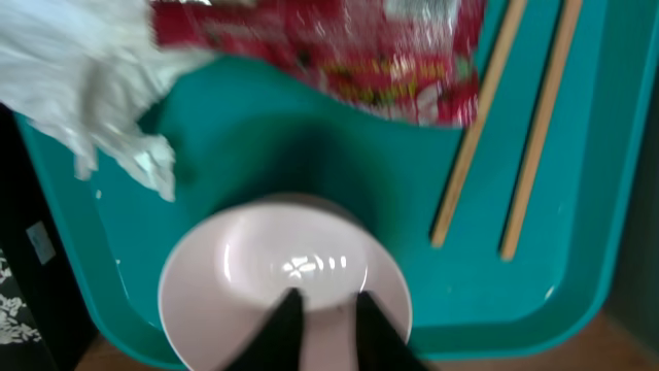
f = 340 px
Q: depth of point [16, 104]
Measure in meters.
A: 0.129 meters
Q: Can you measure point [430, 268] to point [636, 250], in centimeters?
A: 10.7 centimeters
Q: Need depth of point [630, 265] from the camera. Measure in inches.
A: 7.1 inches
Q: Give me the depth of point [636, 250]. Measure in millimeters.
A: 176 millimeters
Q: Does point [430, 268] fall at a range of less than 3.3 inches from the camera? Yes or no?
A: no
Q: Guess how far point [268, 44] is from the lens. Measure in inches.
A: 4.9 inches
